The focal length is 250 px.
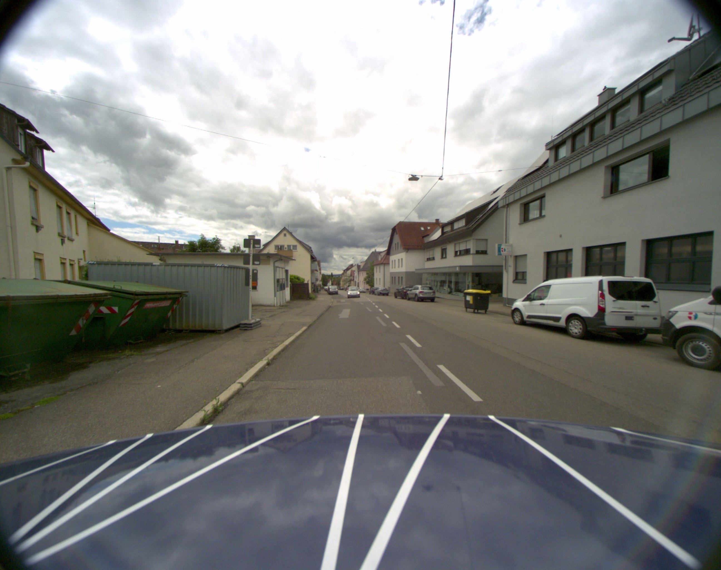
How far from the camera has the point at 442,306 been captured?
67.8ft

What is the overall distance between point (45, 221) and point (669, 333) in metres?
22.7

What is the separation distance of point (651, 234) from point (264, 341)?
44.9 feet

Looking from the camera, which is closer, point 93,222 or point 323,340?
point 323,340

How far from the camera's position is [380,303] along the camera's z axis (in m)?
24.0

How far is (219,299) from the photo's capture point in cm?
777

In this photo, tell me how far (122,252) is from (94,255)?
1.60 meters

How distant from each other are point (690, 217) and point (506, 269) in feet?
31.8

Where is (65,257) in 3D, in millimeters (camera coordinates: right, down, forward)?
(-16692, -1699, 14245)

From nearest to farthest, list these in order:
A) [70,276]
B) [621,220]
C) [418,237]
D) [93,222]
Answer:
1. [621,220]
2. [70,276]
3. [93,222]
4. [418,237]

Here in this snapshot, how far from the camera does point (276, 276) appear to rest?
66.5ft

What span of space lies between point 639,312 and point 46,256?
2276 centimetres

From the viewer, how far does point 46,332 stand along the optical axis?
4.21 m

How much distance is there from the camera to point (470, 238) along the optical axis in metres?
24.1

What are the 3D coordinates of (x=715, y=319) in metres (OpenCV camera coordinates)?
(6.23, 0.56, 4.46)

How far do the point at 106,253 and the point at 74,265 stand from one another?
193 inches

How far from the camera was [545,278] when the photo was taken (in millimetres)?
14135

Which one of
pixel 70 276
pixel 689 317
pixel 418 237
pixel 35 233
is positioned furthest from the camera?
pixel 418 237

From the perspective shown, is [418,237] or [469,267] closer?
[469,267]

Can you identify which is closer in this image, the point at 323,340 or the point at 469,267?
the point at 323,340

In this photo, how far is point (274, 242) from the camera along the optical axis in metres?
51.6

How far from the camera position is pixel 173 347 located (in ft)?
21.8

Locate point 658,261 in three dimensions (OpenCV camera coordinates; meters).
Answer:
(10.66, -0.93, 9.10)
